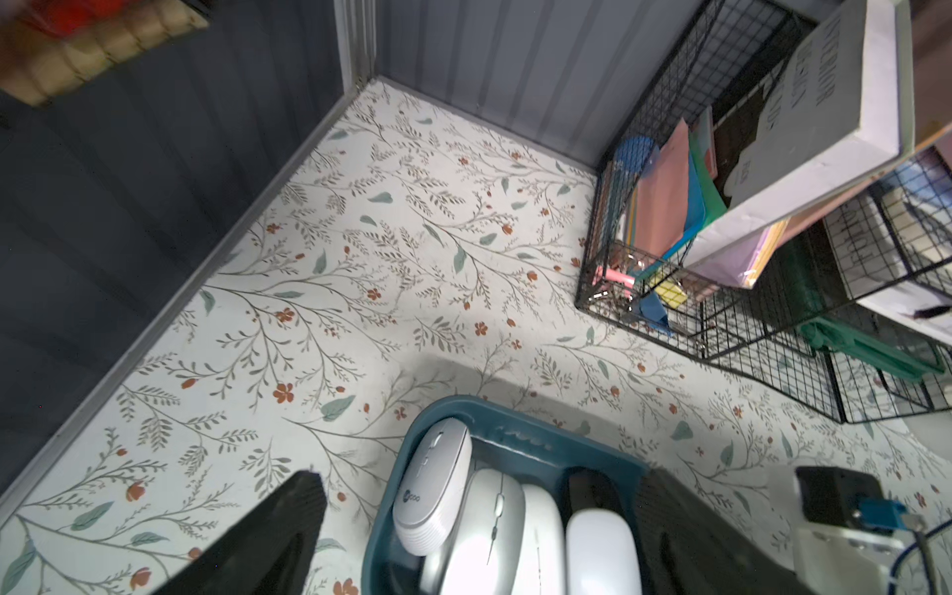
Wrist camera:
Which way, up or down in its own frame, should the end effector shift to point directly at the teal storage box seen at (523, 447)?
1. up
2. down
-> 2. down
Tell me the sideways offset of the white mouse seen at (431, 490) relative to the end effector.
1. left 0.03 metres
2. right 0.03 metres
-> 1. left 0.03 metres
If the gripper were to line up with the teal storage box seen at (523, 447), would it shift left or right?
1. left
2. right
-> 2. right
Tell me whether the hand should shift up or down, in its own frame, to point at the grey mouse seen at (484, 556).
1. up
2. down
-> 2. down
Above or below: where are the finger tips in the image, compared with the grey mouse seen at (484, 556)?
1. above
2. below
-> 1. above
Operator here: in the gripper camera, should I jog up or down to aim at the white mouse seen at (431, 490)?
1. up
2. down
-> 2. down
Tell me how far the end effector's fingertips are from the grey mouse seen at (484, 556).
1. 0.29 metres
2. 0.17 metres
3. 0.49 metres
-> 2. 0.17 metres
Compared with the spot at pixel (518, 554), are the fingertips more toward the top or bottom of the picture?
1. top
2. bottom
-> 1. top
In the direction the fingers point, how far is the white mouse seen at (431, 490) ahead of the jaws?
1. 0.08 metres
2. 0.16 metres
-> 1. 0.08 metres
